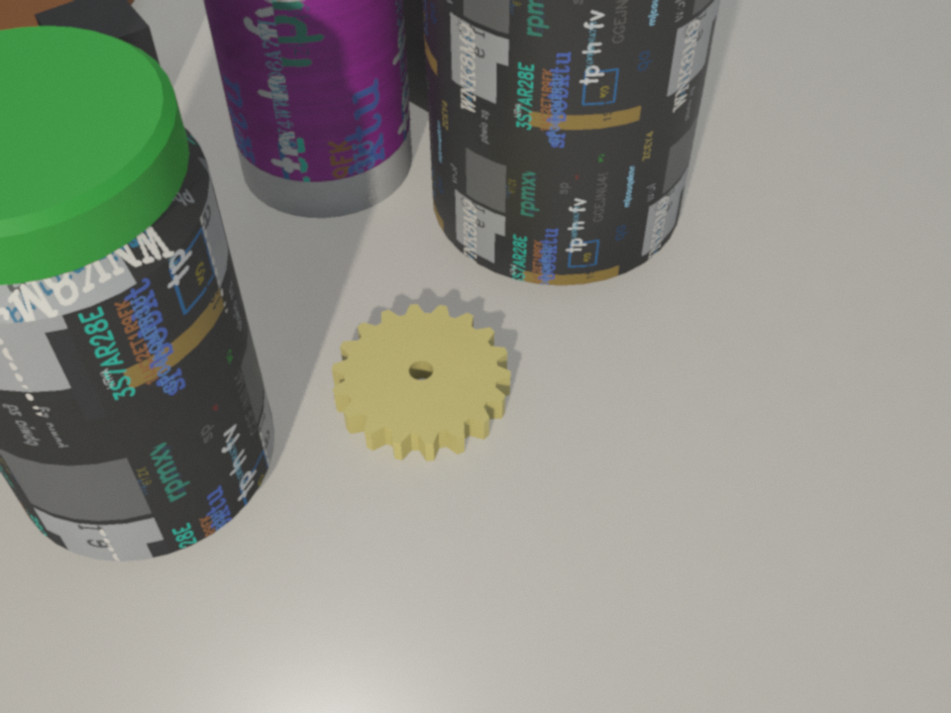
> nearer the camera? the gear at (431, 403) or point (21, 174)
point (21, 174)
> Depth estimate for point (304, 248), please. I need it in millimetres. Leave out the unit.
334
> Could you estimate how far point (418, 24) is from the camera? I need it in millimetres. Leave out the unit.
348
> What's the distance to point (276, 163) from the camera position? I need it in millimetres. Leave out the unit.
327
